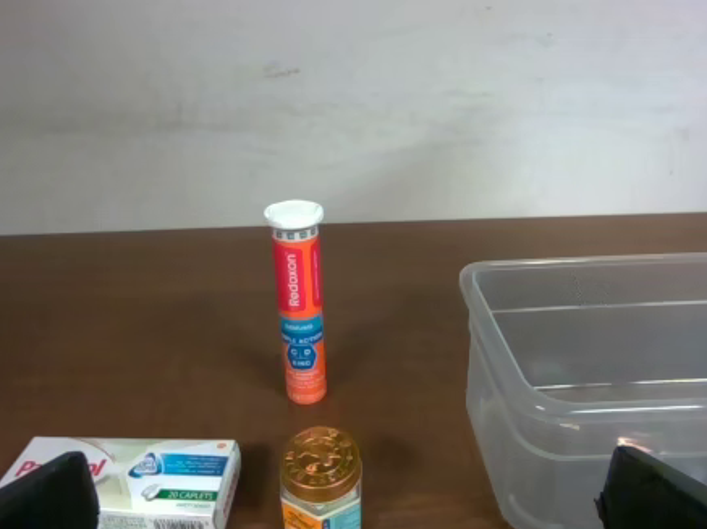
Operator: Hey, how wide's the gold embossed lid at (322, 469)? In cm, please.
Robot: 3.8
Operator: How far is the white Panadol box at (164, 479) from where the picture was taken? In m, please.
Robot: 0.266
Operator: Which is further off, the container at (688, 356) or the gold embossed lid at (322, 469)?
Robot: container
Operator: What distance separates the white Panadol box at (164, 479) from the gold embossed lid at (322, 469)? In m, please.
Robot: 0.086
